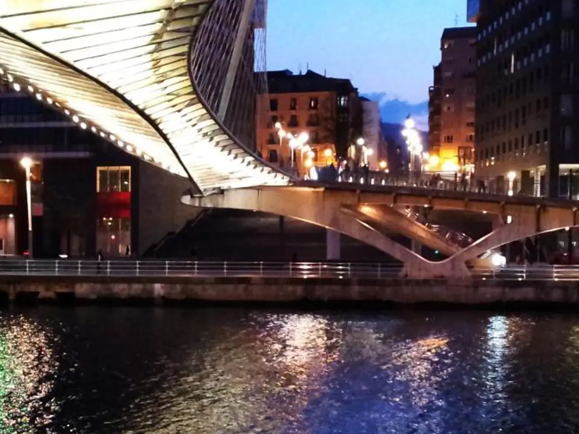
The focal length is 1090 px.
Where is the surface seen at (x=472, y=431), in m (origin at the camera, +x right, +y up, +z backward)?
(3.99, -4.66, -23.54)

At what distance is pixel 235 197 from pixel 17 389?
39.9m

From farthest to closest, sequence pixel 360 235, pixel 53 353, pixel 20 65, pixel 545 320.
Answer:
1. pixel 360 235
2. pixel 545 320
3. pixel 53 353
4. pixel 20 65

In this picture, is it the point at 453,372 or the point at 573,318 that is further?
the point at 573,318

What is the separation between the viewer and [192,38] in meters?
24.3

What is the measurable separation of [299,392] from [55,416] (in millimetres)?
6540

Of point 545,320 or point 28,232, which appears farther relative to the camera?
point 28,232

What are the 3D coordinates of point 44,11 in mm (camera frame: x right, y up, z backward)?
(-3870, 3236, -17388)

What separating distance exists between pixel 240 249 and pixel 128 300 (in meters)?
25.8

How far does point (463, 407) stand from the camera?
2634 cm

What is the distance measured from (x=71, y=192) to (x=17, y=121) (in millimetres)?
6402

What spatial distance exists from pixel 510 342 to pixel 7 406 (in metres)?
20.7

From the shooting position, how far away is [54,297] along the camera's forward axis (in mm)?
54392

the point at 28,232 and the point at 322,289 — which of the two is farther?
the point at 28,232

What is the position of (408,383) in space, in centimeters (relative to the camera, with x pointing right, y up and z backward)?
(327, -457, -2971)

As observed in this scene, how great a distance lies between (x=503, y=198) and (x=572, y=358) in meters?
24.7

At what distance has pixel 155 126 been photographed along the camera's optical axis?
37.0 metres

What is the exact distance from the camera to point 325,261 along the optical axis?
69558 millimetres

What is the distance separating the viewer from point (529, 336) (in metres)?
42.0

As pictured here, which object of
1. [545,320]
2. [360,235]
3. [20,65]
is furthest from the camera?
[360,235]

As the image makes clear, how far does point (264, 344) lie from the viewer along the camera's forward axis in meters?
38.3

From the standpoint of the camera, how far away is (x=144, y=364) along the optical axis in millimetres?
32786

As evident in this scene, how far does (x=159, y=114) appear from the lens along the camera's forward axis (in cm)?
3686
